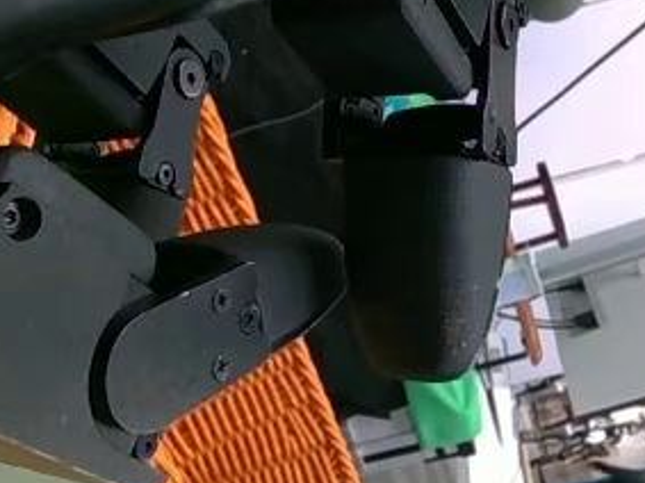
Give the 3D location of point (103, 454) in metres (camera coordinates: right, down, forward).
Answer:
(-0.028, 0.027, 0.119)

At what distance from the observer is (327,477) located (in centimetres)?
47.1

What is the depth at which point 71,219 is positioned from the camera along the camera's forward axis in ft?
0.361

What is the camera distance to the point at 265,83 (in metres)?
0.880

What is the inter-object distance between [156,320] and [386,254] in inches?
1.85

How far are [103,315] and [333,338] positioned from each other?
88.3cm

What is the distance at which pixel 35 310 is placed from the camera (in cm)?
10.7

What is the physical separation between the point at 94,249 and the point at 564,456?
5.436 meters

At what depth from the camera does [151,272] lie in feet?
0.409

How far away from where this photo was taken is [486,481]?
129.2 centimetres

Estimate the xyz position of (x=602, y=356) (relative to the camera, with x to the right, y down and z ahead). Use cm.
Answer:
(44.2, 18.1, 139.0)

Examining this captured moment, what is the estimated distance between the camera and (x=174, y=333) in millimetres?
125

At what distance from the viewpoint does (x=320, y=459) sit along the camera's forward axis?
0.470 metres

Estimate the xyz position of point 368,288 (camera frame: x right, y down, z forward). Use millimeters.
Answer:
(8, 8, 157)

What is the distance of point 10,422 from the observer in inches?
4.14
